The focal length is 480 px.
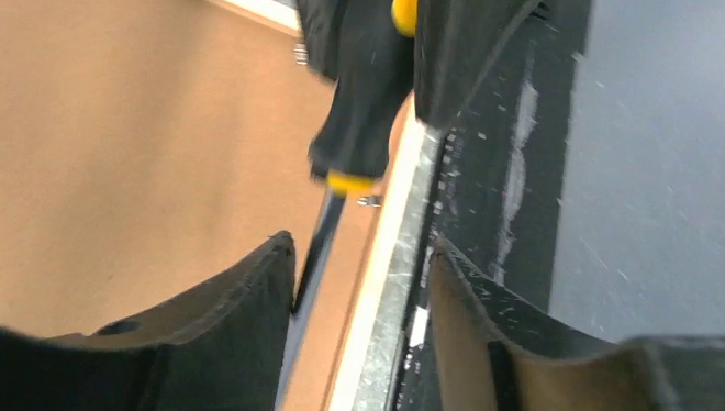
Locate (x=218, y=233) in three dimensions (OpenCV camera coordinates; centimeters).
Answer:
(-9.7, 1.9, 32.6)

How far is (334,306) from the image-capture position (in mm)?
343

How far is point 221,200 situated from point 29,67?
0.14 meters

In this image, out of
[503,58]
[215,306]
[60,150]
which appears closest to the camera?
[215,306]

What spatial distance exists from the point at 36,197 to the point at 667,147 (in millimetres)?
531

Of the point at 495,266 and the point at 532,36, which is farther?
the point at 532,36

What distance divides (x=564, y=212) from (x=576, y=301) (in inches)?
3.03

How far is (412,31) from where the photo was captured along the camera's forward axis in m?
0.10

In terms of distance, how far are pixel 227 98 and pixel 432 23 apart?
10.92 inches

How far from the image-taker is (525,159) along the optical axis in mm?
403

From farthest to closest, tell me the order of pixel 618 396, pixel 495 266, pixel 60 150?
pixel 495 266, pixel 60 150, pixel 618 396

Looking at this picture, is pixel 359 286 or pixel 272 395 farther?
pixel 359 286

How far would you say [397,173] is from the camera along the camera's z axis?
0.37 metres

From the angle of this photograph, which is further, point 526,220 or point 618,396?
point 526,220

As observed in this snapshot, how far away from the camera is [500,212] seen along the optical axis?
391 millimetres

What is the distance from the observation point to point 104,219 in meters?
0.31

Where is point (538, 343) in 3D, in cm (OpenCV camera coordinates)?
(2.6, 2.0, 7.0)

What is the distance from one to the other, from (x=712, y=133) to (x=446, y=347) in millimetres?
517

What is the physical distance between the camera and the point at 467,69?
0.323 ft

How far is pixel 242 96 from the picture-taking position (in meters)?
0.34

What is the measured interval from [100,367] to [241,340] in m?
0.05

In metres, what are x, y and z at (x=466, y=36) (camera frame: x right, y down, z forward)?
(0.020, -0.033, 0.091)

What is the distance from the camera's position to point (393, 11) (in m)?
0.10
